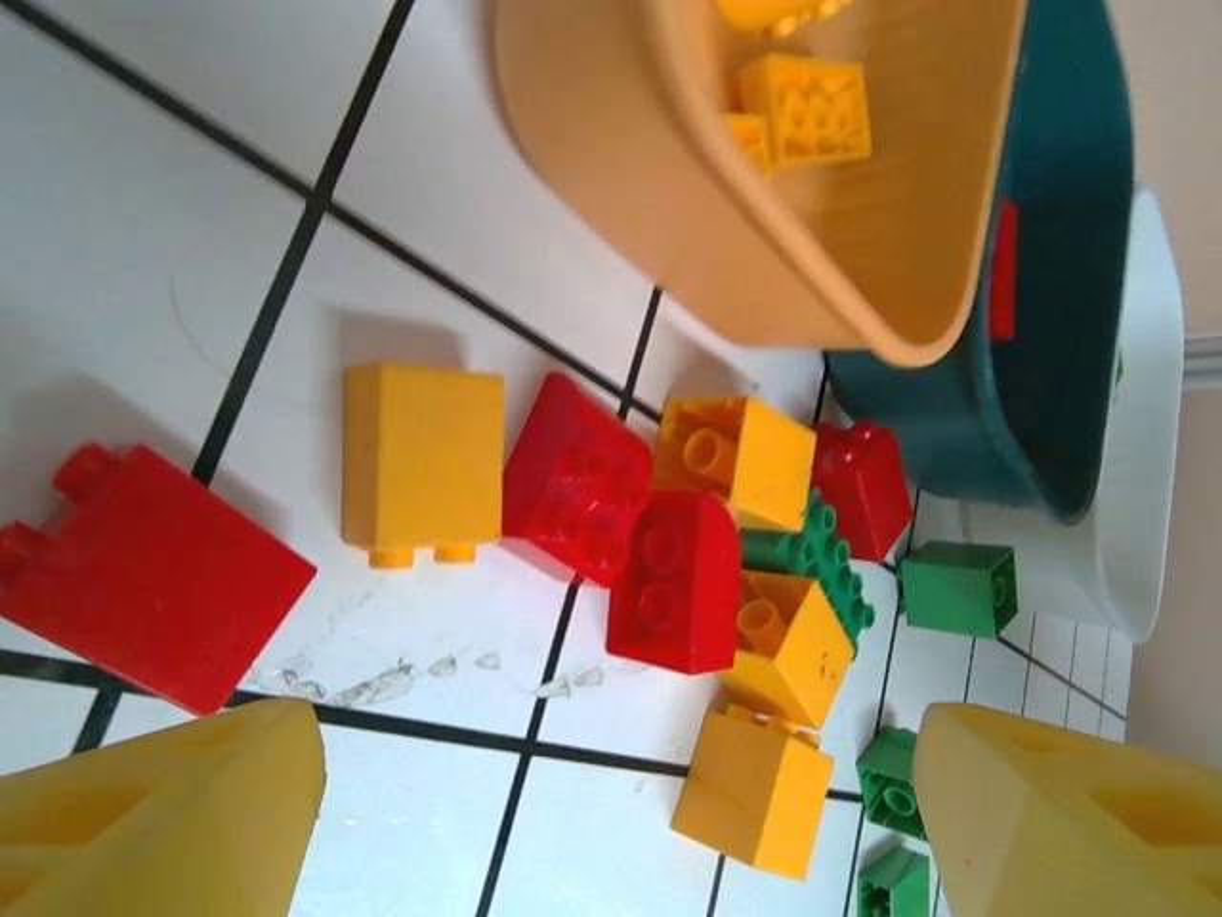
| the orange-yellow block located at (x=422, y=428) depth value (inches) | 6.2 |
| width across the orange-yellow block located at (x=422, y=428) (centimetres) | 3.4 |
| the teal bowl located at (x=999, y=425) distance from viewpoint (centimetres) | 25.4 |
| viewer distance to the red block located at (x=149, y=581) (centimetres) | 12.3 |
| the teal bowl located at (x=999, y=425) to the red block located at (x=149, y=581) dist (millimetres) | 248 |
